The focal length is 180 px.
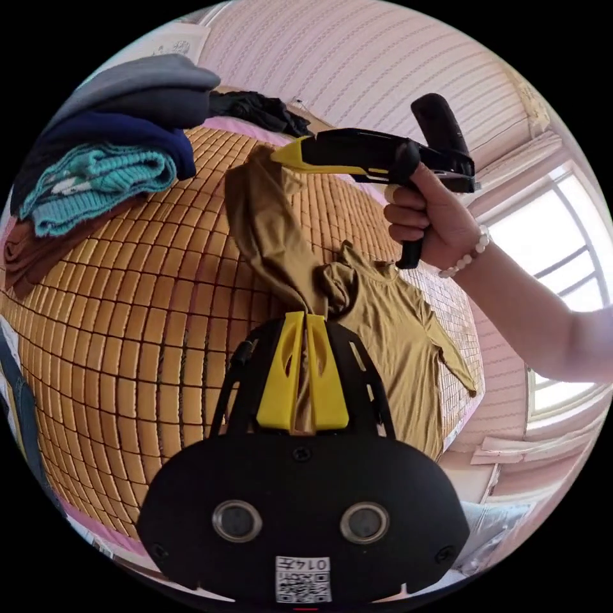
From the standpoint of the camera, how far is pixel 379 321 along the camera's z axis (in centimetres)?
36.4

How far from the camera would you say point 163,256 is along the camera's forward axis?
0.19m

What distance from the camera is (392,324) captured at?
0.40 m

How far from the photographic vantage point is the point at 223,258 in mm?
234

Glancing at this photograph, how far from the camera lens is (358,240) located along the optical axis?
0.43m

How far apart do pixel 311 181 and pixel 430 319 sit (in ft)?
1.84

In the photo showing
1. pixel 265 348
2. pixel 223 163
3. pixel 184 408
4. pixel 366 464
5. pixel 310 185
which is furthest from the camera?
pixel 310 185

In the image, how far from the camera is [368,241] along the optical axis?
1.506ft

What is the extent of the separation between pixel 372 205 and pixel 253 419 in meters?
0.72

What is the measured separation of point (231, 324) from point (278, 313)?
69mm

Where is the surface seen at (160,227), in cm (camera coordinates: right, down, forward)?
(-21.5, -12.5, 18.9)

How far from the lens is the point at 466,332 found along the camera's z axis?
0.83 m

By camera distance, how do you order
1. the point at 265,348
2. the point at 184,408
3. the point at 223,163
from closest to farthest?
the point at 265,348 → the point at 184,408 → the point at 223,163

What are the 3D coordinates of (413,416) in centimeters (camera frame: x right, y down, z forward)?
(25.4, 24.9, 35.1)

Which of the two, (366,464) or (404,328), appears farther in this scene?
(404,328)

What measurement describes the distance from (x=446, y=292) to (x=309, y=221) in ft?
2.67

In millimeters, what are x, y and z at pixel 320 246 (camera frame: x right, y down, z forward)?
(23, -135, 345)

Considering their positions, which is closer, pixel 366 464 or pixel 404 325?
pixel 366 464

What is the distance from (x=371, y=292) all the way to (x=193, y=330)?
34.0 cm

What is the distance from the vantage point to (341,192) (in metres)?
0.48

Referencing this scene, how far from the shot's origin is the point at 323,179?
17.94 inches

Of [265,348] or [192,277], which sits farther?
[192,277]

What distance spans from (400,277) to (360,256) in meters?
0.19
